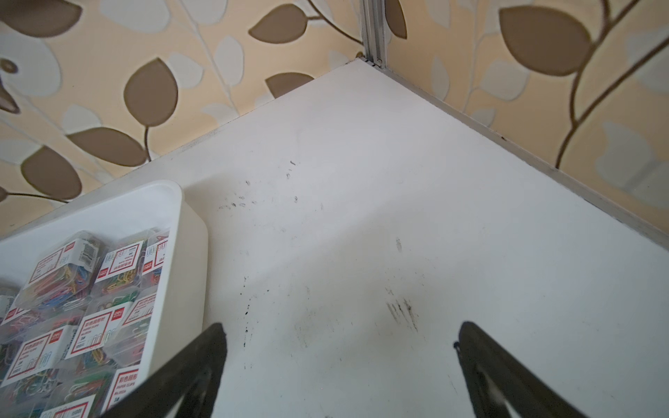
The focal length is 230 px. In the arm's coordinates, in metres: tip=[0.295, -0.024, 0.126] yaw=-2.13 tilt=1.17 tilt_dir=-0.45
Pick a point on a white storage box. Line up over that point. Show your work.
White storage box: at (152, 206)
Spot straight below the gripper: (376, 375)
Gap right in the image ≈ -0.260 m
Gap up in the image ≈ 0.161 m
Image right, in the arm's axes = (cos(yaw), sin(yaw)) = (cos(-2.13), sin(-2.13)) = (-0.531, -0.848)
Image up, in the arm's axes = (-sin(yaw), cos(yaw)) = (0.848, -0.531)
Move = gap right * image right + gap up * image up = -0.260 * (-0.531, -0.848) + 0.161 * (0.848, -0.531) = (0.275, 0.135) m
Goal = tip + move = (0.295, -0.024) + (0.275, 0.135) = (0.570, 0.111) m
Distance to move = sqrt(0.275^2 + 0.135^2) = 0.306 m
Lined up before moving (within 0.02 m)? 0.306 >= 0.02, so no
